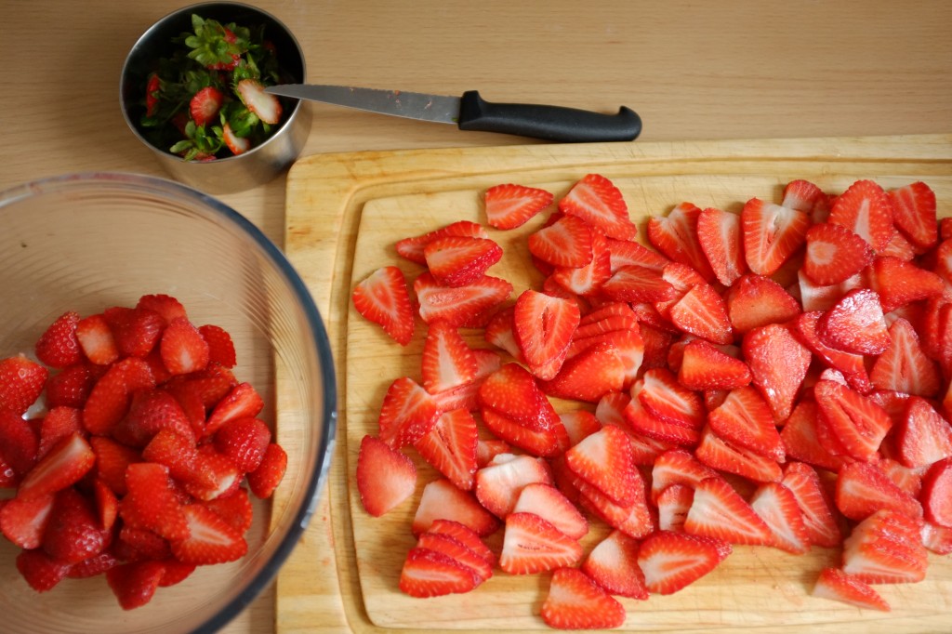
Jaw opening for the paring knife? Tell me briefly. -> Roughly 0.020 meters.
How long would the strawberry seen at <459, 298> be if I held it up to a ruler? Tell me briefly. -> It comes to about 0.046 meters.
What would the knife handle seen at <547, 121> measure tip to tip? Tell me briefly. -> My estimate is 0.095 meters.
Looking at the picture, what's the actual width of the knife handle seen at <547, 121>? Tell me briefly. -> 0.017 meters, roughly.
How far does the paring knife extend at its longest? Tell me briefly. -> close to 0.198 meters
